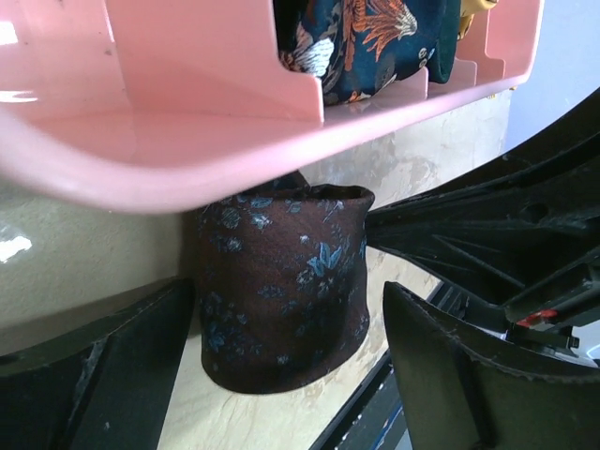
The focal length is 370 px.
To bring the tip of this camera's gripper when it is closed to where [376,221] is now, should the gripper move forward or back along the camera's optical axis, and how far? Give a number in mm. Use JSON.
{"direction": "forward", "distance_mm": 35}

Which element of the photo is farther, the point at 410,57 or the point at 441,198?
the point at 441,198

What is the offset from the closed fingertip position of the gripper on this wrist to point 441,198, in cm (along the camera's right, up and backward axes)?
(7.0, 3.8, -1.9)

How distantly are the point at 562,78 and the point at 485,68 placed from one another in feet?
1.807

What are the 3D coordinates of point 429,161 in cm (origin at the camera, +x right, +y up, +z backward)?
(12.2, 6.5, -35.9)

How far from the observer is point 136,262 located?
13.3 centimetres

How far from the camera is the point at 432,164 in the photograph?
1.200 ft

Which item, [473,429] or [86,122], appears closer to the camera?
[473,429]

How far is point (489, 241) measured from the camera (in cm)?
16.2

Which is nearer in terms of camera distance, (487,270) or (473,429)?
(473,429)

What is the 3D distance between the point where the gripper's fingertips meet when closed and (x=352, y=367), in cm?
17.9

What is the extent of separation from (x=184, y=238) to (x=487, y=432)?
0.121m

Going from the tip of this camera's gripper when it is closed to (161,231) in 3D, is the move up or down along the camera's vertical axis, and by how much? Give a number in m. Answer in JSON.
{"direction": "up", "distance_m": 0.023}

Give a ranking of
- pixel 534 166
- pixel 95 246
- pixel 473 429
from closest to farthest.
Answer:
pixel 473 429 < pixel 95 246 < pixel 534 166

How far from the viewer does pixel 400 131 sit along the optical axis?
29.3cm

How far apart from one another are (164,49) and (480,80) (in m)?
0.159

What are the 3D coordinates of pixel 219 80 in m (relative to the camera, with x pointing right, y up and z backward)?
(-0.020, 0.035, -0.086)

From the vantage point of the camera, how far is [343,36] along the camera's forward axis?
79mm

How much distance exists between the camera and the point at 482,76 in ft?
0.675

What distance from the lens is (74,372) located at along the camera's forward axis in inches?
2.77

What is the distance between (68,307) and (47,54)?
0.076 m

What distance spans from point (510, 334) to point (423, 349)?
0.466 meters

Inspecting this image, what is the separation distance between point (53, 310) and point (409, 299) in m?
0.113

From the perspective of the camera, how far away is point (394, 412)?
0.391 meters

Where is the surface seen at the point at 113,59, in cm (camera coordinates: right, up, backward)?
(-6.0, 5.3, -11.4)

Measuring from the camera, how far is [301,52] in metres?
0.071

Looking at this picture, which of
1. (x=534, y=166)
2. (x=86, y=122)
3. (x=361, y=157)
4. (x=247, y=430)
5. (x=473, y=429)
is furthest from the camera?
(x=361, y=157)
